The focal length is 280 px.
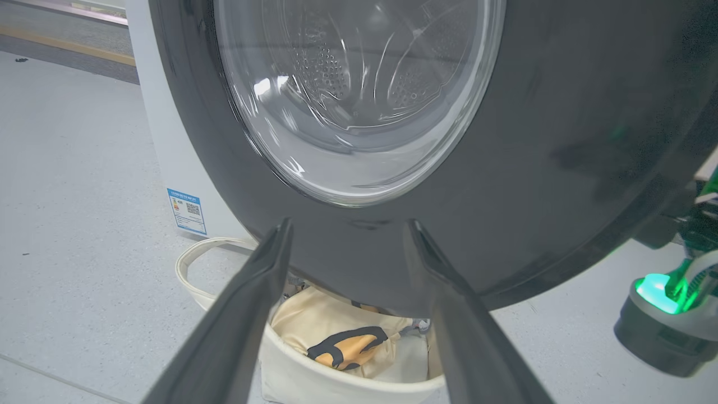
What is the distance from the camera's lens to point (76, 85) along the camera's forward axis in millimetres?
1046

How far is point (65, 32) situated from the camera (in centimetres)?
107.3

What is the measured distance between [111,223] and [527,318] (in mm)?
1000

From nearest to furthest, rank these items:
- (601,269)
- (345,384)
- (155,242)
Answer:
(345,384), (155,242), (601,269)

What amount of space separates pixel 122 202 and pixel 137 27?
47.6 cm

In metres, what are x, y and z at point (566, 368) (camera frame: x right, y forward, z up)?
(0.463, 0.581, -0.381)

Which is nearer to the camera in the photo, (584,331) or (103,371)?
(103,371)

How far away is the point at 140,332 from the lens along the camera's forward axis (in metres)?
0.448

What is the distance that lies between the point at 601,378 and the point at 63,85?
196.5cm

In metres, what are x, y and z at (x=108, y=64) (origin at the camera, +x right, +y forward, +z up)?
(-1.031, 1.085, 0.551)

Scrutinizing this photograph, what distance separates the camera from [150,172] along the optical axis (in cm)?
74.7

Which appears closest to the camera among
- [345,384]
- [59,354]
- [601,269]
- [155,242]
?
[345,384]

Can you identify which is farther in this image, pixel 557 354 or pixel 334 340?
pixel 557 354

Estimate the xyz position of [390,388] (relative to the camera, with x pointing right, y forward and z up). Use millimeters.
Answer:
(35, 285, -202)

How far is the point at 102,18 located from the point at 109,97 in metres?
0.474

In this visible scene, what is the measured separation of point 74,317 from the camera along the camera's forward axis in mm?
439

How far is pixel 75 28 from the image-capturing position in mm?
1122

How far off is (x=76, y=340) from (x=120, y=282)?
0.113 metres

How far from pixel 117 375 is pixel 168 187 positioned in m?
0.313

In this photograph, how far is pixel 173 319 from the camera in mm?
476

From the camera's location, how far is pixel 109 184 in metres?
0.681

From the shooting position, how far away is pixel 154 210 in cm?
65.0

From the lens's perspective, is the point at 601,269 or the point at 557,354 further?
the point at 601,269
